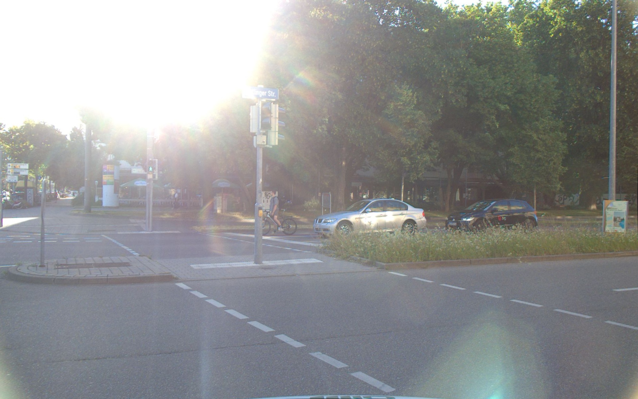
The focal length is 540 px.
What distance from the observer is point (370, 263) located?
35.7 feet

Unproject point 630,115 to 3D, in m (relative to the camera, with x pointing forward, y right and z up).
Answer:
(41.63, 23.80, 6.00)

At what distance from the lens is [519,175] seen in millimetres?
34497

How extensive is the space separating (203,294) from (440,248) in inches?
205

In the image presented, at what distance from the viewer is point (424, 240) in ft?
38.1

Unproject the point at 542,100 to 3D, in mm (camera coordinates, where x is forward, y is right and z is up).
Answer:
(34813, 14175, 5886)

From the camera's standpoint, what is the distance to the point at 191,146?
29281 mm

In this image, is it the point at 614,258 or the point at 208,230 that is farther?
the point at 208,230

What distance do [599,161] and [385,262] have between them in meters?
38.0

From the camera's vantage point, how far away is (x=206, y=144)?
28451 millimetres

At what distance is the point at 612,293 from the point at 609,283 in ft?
3.39

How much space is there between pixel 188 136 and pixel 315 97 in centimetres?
725

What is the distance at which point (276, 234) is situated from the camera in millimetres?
22051

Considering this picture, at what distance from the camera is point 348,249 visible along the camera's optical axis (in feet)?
39.9

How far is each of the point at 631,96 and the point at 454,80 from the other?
16.6m

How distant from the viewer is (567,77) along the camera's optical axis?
43.9m

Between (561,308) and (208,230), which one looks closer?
(561,308)

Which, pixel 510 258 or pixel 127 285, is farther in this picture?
pixel 510 258

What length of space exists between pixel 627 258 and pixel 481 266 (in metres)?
4.10

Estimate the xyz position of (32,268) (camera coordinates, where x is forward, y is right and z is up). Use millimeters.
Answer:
(9317, -5076, -1194)

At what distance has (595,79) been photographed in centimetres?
4285

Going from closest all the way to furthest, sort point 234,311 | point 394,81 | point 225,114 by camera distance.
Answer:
point 234,311
point 225,114
point 394,81

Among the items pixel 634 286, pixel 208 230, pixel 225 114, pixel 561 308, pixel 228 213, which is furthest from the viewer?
pixel 228 213
